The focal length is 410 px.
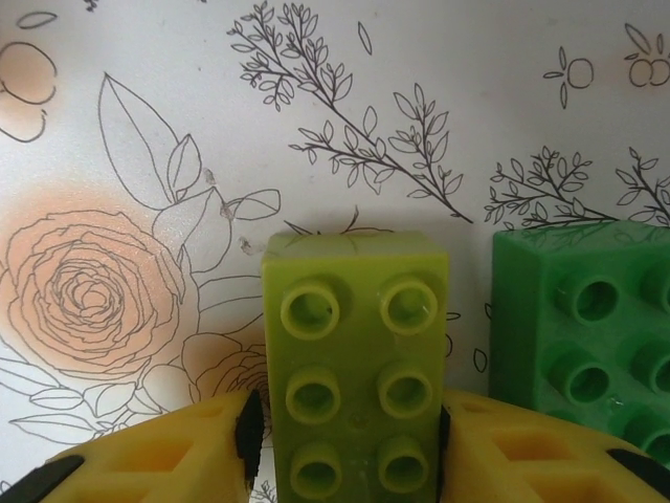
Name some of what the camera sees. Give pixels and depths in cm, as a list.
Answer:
- lime green six-stud plastic brick (356, 345): 7.3 cm
- darker green studded brick (581, 326): 7.4 cm

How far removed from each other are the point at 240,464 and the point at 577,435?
60 millimetres

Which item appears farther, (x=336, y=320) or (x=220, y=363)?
(x=220, y=363)

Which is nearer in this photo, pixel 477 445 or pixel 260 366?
pixel 477 445

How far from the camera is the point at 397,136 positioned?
0.08 metres

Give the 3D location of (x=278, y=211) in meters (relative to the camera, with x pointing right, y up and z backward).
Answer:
(-0.012, 0.008, -0.083)

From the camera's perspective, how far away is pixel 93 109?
76mm

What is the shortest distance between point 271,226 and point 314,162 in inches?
0.62

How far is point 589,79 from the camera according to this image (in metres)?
0.08

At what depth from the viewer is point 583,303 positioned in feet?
0.24

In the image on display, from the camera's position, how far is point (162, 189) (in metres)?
0.08

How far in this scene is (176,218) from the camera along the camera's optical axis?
0.08 meters

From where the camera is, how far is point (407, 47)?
0.08 meters

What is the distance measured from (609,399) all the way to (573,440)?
19mm

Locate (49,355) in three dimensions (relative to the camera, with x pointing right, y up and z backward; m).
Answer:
(-0.063, -0.023, -0.088)

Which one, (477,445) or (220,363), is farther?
(220,363)

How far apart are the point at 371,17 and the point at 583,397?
3.18 inches

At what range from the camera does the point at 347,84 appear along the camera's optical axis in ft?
0.26
